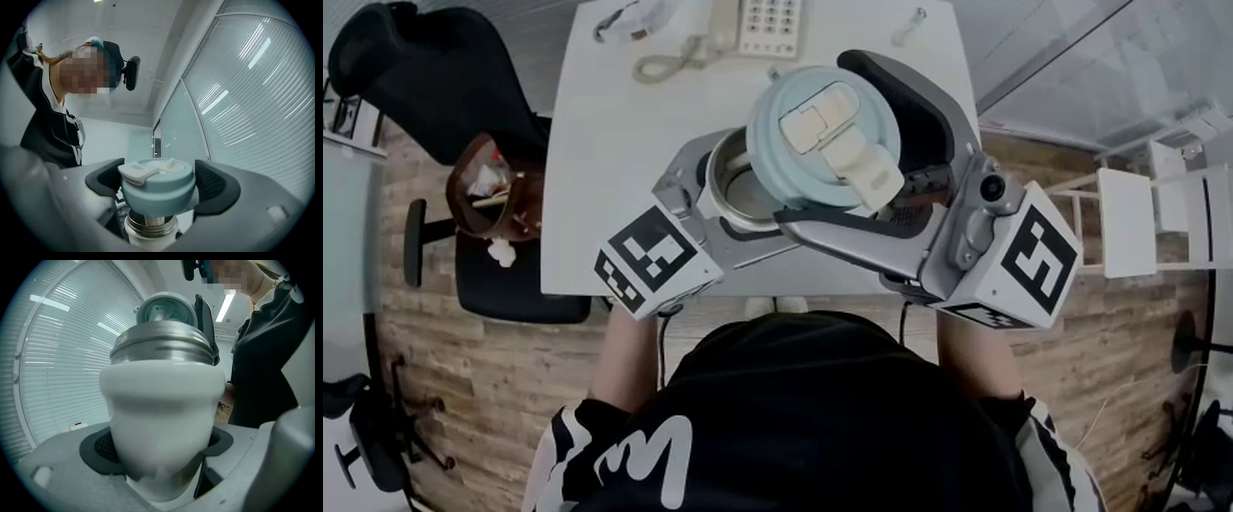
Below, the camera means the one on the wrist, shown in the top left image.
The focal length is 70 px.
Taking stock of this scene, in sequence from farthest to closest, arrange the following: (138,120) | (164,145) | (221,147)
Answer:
(138,120), (164,145), (221,147)

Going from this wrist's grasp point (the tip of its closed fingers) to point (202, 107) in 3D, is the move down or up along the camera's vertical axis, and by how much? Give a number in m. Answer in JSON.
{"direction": "up", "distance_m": 0.222}

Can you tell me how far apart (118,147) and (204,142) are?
231.5 centimetres

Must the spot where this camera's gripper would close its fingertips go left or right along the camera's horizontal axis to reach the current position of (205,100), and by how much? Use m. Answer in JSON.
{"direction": "right", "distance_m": 0.435}

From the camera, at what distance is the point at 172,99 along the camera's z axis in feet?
4.446

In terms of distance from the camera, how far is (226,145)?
15.11 inches

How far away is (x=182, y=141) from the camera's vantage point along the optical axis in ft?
2.909

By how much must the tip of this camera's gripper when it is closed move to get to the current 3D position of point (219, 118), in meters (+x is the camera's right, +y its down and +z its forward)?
(0.453, -0.096, 0.362)

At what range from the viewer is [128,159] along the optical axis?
201.8cm

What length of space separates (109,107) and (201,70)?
3.148 m

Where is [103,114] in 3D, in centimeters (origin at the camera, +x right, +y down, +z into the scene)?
(-211.6, -38.3, 241.1)

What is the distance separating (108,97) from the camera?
2252 mm

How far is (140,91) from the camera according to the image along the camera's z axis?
7.872 ft

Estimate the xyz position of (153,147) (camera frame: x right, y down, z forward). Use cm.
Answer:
(-18.3, 77.5, 241.1)

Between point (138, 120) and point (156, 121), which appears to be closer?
point (156, 121)

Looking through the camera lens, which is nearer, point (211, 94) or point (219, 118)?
point (219, 118)

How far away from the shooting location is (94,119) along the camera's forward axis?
2.217 m

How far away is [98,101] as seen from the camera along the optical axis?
2.448m

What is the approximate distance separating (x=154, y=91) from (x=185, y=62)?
160.9 cm

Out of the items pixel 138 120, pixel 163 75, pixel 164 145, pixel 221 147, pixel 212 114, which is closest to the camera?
pixel 221 147

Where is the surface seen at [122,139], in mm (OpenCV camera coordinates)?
(-1191, 497, 2231)

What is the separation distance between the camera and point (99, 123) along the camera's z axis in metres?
2.217

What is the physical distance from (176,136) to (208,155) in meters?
0.568

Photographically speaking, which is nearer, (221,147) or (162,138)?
(221,147)

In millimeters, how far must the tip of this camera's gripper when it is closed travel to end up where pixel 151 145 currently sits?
2437

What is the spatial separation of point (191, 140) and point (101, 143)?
251.5 centimetres

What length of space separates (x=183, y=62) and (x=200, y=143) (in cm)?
126.3
